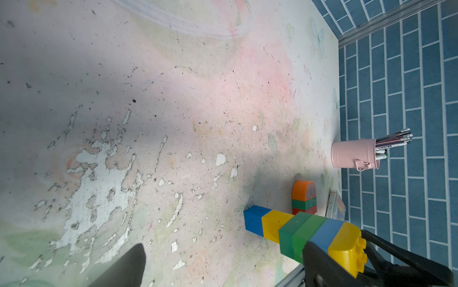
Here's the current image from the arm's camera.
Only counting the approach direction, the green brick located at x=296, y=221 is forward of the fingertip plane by 10.3 centimetres.
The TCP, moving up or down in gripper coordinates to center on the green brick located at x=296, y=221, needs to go 9.8 centimetres down.
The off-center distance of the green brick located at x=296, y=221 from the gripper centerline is 10.4 centimetres right.
